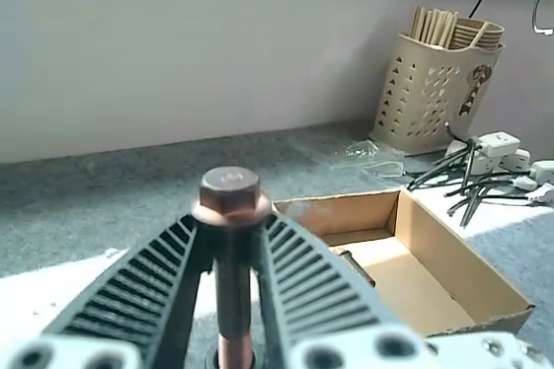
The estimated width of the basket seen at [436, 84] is 6 inches.
